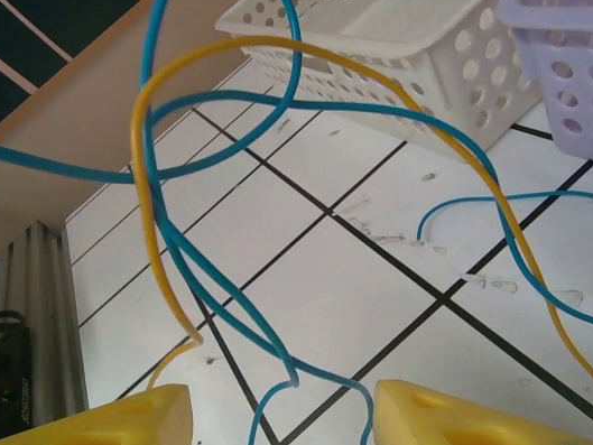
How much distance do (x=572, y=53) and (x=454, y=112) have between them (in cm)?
5.9

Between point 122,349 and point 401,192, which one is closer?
point 401,192

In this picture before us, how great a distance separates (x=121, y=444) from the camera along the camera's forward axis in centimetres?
6.5

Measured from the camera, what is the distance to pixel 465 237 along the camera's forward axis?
0.217 m

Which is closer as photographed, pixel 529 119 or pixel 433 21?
pixel 529 119

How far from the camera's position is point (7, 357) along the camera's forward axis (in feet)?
1.130

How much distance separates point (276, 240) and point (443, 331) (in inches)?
5.00

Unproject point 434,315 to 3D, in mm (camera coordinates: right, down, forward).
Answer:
(61, 41, 198)

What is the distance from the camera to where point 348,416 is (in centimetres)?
18.7

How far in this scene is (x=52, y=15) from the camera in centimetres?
48.2

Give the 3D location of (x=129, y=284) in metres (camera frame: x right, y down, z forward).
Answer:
(-0.133, 0.049, 0.344)

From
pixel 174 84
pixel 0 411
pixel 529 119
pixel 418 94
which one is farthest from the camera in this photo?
pixel 174 84

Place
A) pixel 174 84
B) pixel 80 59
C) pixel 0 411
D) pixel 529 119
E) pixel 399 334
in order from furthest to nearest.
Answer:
pixel 174 84 → pixel 80 59 → pixel 0 411 → pixel 529 119 → pixel 399 334

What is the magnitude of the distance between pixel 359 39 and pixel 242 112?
9.32 inches

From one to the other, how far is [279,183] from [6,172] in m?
0.389

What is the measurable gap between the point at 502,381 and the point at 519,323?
25 mm

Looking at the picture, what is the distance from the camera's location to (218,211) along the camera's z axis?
345 millimetres

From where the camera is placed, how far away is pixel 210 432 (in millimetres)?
215

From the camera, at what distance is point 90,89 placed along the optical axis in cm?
52.6

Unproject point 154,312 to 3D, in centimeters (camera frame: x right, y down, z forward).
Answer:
(-10.0, 6.3, 30.4)

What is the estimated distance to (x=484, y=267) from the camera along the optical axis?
20.1cm

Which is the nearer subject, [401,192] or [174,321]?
[401,192]

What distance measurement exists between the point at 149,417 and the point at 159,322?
23.3cm
